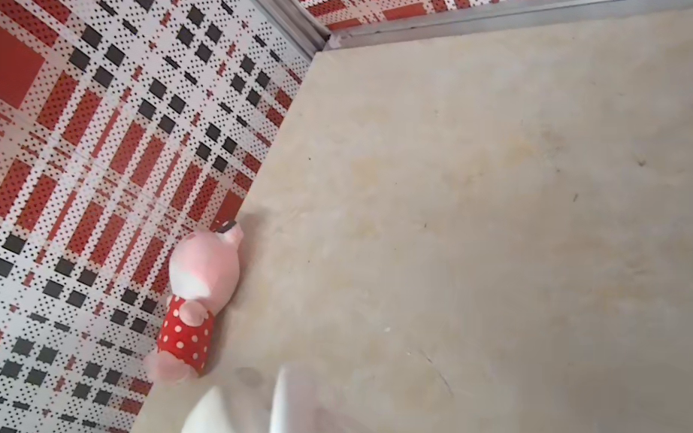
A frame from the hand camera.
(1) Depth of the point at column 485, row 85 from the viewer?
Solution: 55.3 cm
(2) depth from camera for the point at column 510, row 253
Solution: 45.2 cm
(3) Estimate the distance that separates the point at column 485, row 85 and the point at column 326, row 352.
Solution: 30.0 cm
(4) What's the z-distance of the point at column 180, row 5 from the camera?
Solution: 68.0 cm
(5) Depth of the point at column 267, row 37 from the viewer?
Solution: 78.5 cm
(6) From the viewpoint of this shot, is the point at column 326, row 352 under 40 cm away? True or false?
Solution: false
